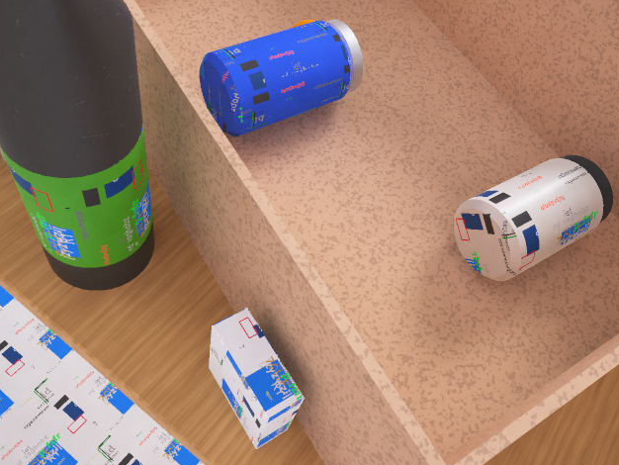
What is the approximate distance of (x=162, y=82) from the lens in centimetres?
42.4

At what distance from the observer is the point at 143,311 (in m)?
0.49

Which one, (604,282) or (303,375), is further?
(604,282)

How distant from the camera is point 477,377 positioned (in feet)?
1.66

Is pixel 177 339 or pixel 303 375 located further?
pixel 177 339

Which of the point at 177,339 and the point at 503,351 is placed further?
the point at 503,351

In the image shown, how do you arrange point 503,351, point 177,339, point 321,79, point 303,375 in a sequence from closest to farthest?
point 303,375
point 177,339
point 503,351
point 321,79

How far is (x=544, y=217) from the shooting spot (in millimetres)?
510

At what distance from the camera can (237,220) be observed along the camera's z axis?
0.40m

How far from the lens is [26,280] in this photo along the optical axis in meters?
0.49

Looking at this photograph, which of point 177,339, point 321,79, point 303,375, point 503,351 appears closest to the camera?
point 303,375

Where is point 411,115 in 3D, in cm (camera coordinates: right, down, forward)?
(11.0, -12.6, 65.1)

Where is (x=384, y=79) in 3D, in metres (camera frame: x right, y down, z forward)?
(0.083, -0.169, 0.672)

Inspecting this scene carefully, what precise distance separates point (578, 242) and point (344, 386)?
0.35 meters

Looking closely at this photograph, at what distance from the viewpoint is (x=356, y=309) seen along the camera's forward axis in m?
0.52

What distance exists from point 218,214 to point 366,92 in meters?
0.29

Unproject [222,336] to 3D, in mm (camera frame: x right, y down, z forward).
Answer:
(-57, 69, 400)

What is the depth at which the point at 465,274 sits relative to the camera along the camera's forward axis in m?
0.56

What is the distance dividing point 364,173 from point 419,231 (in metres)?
0.08

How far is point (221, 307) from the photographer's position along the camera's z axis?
0.50 meters

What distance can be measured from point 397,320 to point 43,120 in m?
0.32

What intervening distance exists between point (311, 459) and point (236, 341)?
121mm

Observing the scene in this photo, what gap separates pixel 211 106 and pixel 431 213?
0.23 metres
